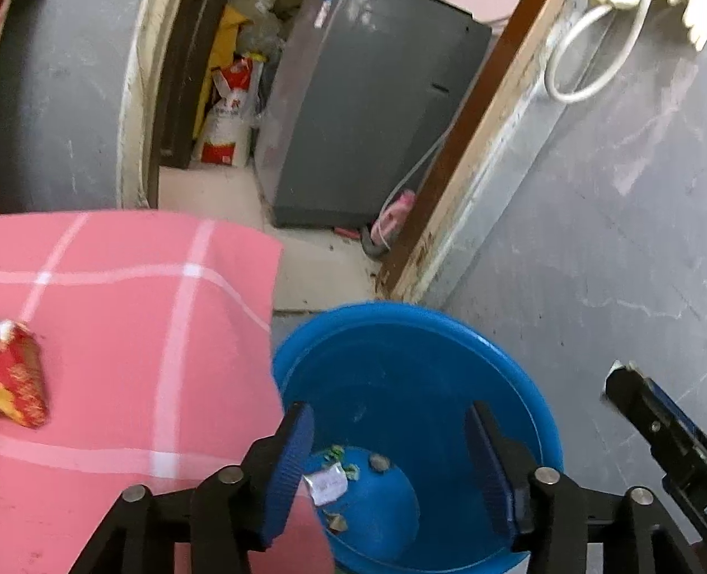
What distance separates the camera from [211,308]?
0.527 feet

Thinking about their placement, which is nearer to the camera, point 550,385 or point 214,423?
point 214,423

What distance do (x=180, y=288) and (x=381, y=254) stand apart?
101.1 cm

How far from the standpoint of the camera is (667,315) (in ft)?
1.32

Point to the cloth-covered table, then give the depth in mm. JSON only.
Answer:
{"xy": [121, 291], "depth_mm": 154}

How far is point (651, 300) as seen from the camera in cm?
43.4

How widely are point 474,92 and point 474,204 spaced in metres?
0.28

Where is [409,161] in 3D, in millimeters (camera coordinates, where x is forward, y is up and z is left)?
(1084, 422, -178)

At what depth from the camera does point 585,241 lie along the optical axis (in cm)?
57.6

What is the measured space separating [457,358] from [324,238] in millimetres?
884

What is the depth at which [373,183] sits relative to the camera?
1109mm

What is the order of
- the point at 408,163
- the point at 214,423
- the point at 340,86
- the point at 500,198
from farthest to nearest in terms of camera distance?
the point at 408,163 → the point at 340,86 → the point at 500,198 → the point at 214,423

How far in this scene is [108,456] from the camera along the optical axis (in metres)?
0.09

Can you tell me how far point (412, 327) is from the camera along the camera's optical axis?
1.150ft

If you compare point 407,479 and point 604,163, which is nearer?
point 407,479

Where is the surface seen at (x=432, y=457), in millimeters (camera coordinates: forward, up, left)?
(423, -234, -106)

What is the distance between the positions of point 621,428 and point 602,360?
0.14 metres

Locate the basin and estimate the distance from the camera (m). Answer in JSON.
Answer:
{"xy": [502, 368], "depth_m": 0.326}

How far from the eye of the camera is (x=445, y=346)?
356 mm
